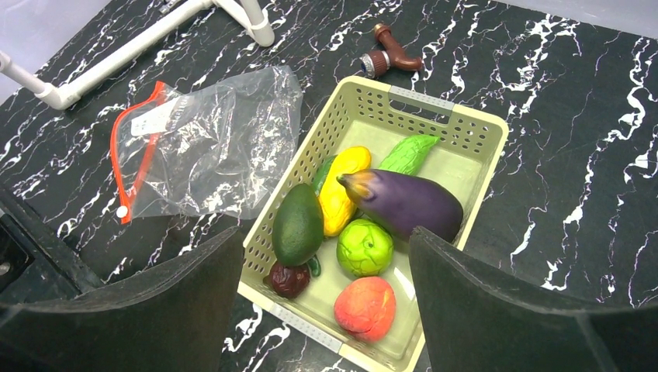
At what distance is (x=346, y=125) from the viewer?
483 millimetres

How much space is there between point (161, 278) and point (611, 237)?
0.47 metres

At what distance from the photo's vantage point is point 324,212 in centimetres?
40.5

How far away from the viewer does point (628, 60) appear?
0.46 m

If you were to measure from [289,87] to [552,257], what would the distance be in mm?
400

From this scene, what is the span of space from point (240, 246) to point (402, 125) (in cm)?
35.6

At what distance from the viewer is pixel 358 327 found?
0.34 metres

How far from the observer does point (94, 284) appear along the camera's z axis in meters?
0.48

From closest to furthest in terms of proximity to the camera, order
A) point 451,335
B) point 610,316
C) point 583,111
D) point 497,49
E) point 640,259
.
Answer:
1. point 610,316
2. point 451,335
3. point 640,259
4. point 583,111
5. point 497,49

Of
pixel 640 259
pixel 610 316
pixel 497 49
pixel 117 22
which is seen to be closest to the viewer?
pixel 610 316

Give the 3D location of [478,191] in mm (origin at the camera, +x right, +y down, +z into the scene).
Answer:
(157, 3, 354)

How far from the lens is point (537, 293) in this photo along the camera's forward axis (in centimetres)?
7.7

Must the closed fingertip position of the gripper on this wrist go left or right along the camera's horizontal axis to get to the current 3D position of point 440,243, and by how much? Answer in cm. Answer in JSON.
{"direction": "right", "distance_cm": 4.1}

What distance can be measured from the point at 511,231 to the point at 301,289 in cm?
26.0

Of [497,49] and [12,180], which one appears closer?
[497,49]

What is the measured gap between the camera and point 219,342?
0.12 meters

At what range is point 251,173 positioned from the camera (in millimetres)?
479

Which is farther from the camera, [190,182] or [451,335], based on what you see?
[190,182]

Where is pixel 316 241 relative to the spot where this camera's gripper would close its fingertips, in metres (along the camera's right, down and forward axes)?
(-0.013, 0.037, 0.217)

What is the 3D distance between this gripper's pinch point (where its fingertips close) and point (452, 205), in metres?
0.25

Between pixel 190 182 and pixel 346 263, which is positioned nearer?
pixel 346 263

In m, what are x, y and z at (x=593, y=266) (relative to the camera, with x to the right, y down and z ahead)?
(0.293, 0.086, 0.368)

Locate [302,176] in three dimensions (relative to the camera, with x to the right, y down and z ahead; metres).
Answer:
(-0.034, -0.016, 0.422)

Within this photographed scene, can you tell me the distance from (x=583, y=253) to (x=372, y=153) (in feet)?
0.90

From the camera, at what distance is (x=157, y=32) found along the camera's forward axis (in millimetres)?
647

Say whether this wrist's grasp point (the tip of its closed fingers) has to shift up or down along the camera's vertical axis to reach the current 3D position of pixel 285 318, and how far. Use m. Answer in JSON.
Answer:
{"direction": "down", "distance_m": 0.108}

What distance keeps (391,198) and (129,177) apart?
352mm
